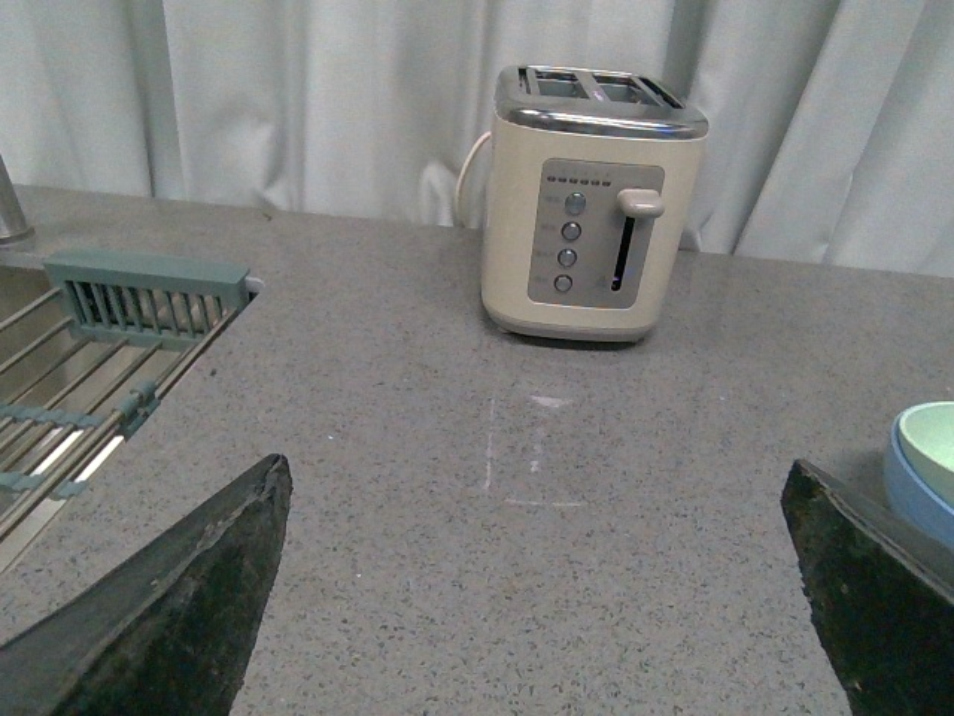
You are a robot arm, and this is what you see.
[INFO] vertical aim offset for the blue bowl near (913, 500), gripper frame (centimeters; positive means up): -15
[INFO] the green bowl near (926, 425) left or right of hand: right
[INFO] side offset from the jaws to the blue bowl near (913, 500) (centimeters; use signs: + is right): +22
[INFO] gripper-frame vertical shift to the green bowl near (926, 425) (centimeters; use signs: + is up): -15
